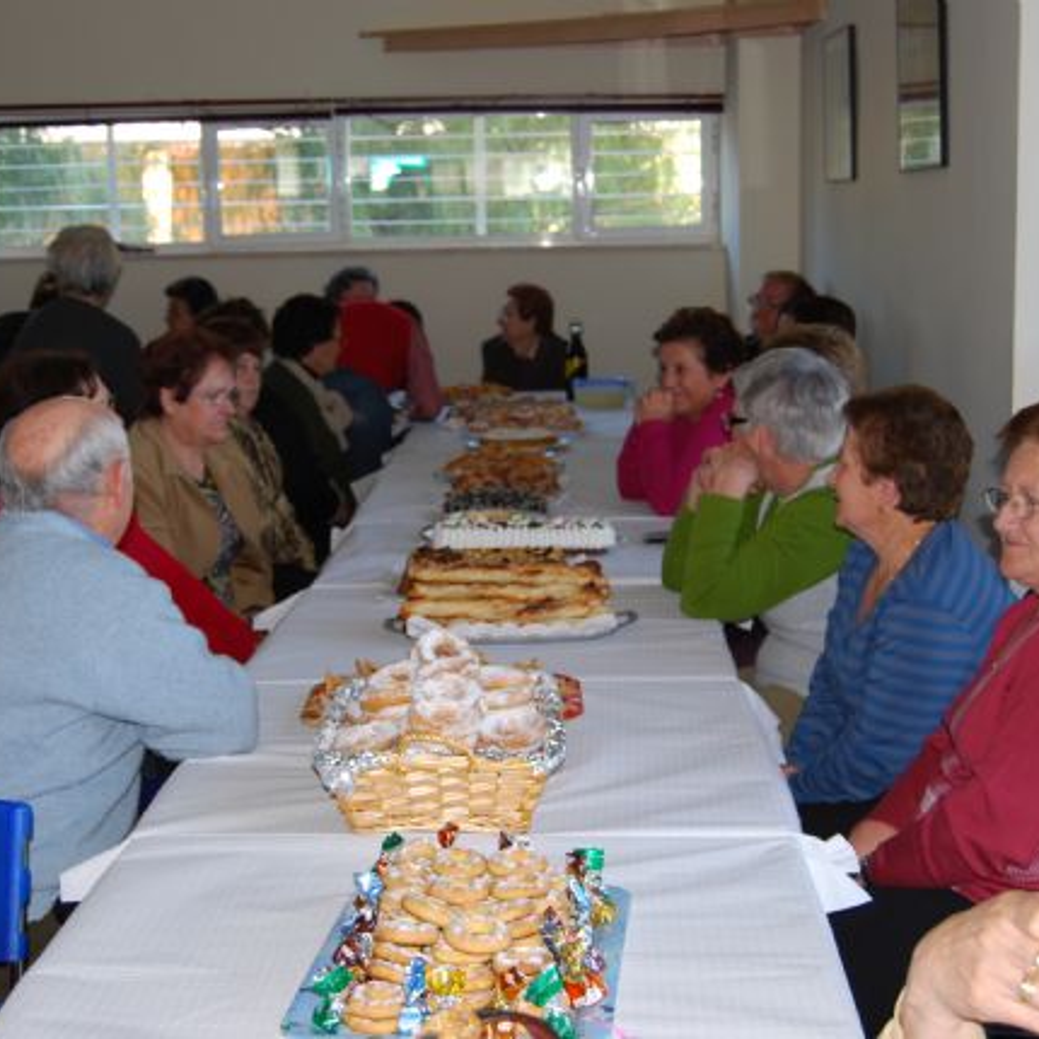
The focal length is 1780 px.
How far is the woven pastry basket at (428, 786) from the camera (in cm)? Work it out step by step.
Opposite edges: (336, 786), (544, 789)
True size ≈ 24.5 cm
Apparent size = √((544 − 336)² + (789 − 786)²) = 208 px
Distance = focal length × true size / apparent size = 1780 × 24.5 / 208 = 209.7 cm
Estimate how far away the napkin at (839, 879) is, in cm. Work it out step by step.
Opposite edges: (803, 834), (830, 914)
True size ≈ 9.9 cm
Apparent size = √((830 − 803)² + (914 − 834)²) = 84 px
Distance = focal length × true size / apparent size = 1780 × 9.9 / 84 = 209.8 cm
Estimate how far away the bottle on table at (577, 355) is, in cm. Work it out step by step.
Opposite edges: (574, 320), (574, 399)
True size ≈ 34.5 cm
Apparent size = 399 − 320 = 79 px
Distance = focal length × true size / apparent size = 1780 × 34.5 / 79 = 777.3 cm
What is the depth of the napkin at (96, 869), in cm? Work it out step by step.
Opposite edges: (127, 839), (76, 903)
True size ≈ 9.9 cm
Apparent size = √((127 − 76)² + (903 − 839)²) = 82 px
Distance = focal length × true size / apparent size = 1780 × 9.9 / 82 = 214.9 cm
